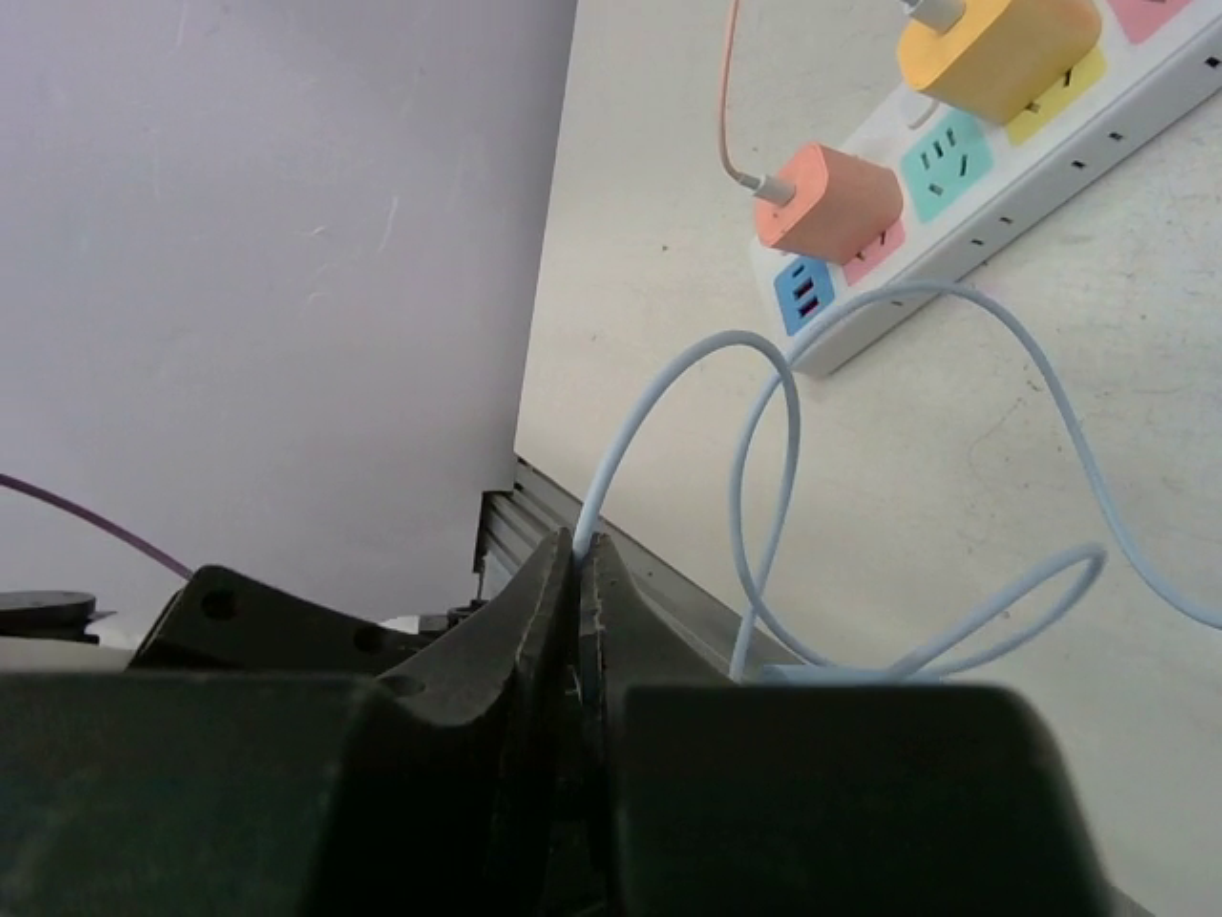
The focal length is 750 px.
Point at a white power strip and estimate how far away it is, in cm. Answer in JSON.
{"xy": [978, 180], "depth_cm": 27.0}
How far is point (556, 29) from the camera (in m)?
0.76
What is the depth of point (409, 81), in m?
0.71
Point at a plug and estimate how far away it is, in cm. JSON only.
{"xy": [986, 62], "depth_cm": 23.5}
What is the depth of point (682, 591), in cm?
49.4
